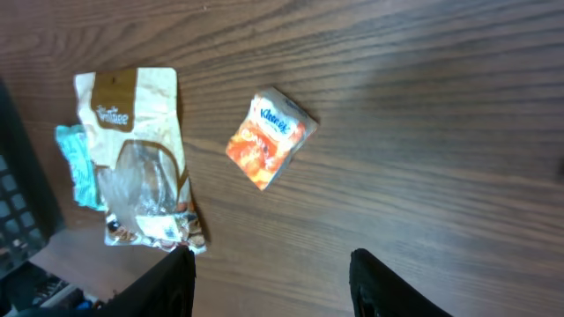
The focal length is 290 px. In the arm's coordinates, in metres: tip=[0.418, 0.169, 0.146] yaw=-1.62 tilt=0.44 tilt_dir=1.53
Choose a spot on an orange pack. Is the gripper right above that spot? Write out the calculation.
Orange pack: at (275, 130)
Going straight down, the gripper lands at: (365, 127)
Gap right in the image: about -0.062 m
Gap up in the image: about -0.004 m
Image right, in the arm's axes = (cos(yaw), sin(yaw)) = (cos(-1.62), sin(-1.62)) = (-0.049, -0.999)
Image up, in the arm's axes = (-sin(yaw), cos(yaw)) = (0.999, -0.049)
Move = gap right * image right + gap up * image up = -0.062 * (-0.049, -0.999) + (-0.004) * (0.999, -0.049) = (-0.001, 0.062) m
Goal = tip + move = (0.418, 0.169) + (-0.001, 0.062) = (0.417, 0.231) m
Distance to move = sqrt((-0.001)^2 + 0.062^2) = 0.062 m
Lined up (within 0.02 m)? 0.062 >= 0.02, so no
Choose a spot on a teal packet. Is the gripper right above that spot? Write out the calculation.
Teal packet: at (71, 139)
Going straight down, the gripper lands at: (365, 127)
Gap right in the image: about -0.380 m
Gap up in the image: about -0.072 m
Image right, in the arm's axes = (cos(yaw), sin(yaw)) = (cos(-1.62), sin(-1.62)) = (-0.049, -0.999)
Image up, in the arm's axes = (-sin(yaw), cos(yaw)) = (0.999, -0.049)
Move = gap right * image right + gap up * image up = -0.380 * (-0.049, -0.999) + (-0.072) * (0.999, -0.049) = (-0.053, 0.383) m
Goal = tip + move = (0.418, 0.169) + (-0.053, 0.383) = (0.365, 0.552) m
Distance to move = sqrt((-0.053)^2 + 0.383^2) = 0.387 m
Lined up (within 0.02 m)? 0.387 >= 0.02, so no
